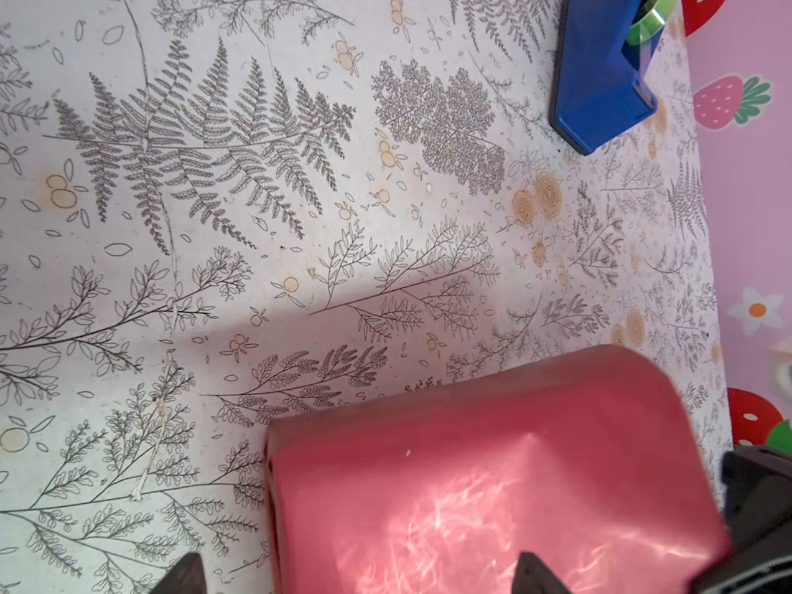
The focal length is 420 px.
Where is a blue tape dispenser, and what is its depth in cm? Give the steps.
Pixel: (621, 1)
Opposite edges: (560, 38), (651, 55)
Apparent size = √((651 - 560)² + (55 - 38)²) = 93 px
True size ≈ 7.8 cm
Distance from the camera = focal length × true size / apparent size = 420 × 7.8 / 93 = 35.2 cm
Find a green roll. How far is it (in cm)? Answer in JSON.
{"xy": [659, 7], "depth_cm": 35.1}
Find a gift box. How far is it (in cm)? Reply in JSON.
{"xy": [542, 458], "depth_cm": 17.6}
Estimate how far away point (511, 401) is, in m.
0.185
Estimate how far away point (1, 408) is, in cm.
16.3
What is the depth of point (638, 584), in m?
0.182
